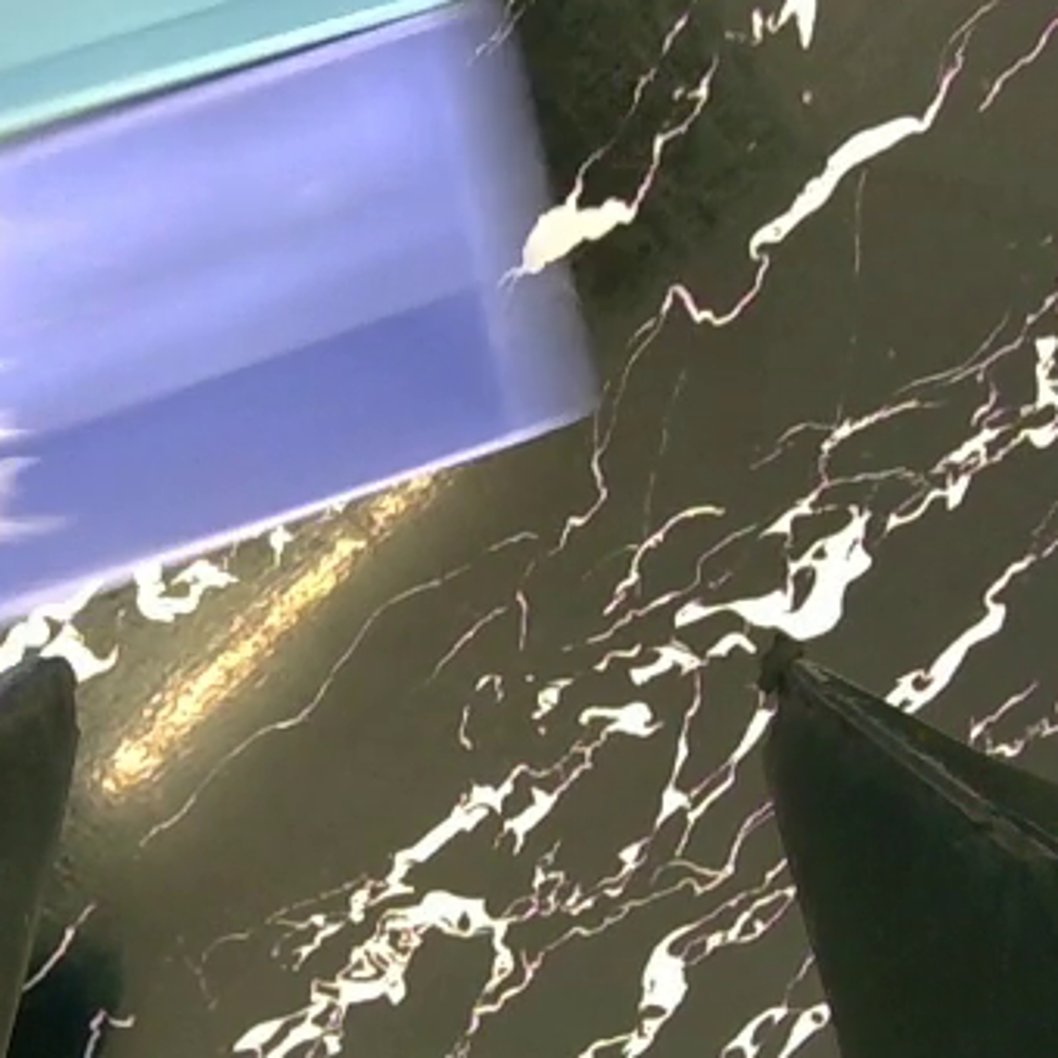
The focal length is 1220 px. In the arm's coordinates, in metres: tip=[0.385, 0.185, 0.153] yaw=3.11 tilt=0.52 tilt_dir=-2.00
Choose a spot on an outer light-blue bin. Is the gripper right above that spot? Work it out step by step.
Outer light-blue bin: at (197, 315)
Going straight down, the gripper lands at: (285, 390)
Offset right in the image ≈ -0.018 m
Offset up in the image ≈ 0.016 m
Image right, in the arm's axes = (cos(yaw), sin(yaw)) = (cos(3.11), sin(3.11)) = (-1.000, 0.032)
Image up, in the arm's axes = (-sin(yaw), cos(yaw)) = (-0.032, -1.000)
Move = offset right × image right + offset up × image up = -0.018 × (-1.000, 0.032) + 0.016 × (-0.032, -1.000) = (0.017, -0.017) m
New position = tip + move = (0.385, 0.185) + (0.017, -0.017) = (0.402, 0.168) m
Distance to move = √(0.017² + (-0.017)²) = 0.024 m
Lined up (within 0.02 m)? 0.024 ≥ 0.02, so no
